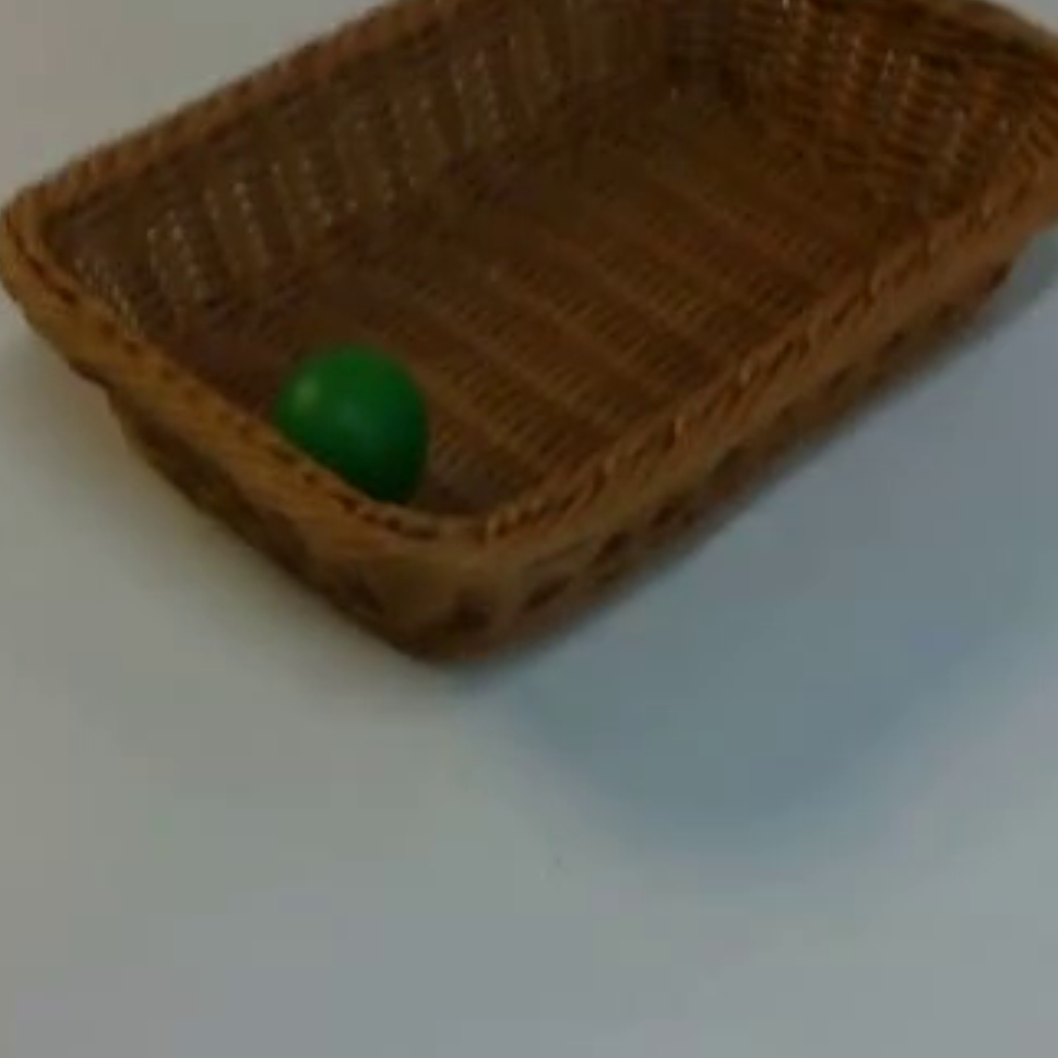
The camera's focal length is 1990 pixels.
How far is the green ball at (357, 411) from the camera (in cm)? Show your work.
Real size ≈ 4.2 cm
Endpoints: (295, 368), (424, 457)
Apparent size = √((424 − 295)² + (457 − 368)²) = 157 px
Distance from the camera = focal length × real size / apparent size = 1990 × 4.2 / 157 = 53.2 cm
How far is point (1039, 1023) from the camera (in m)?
0.454
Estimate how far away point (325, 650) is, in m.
0.530
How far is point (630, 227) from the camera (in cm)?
63.4
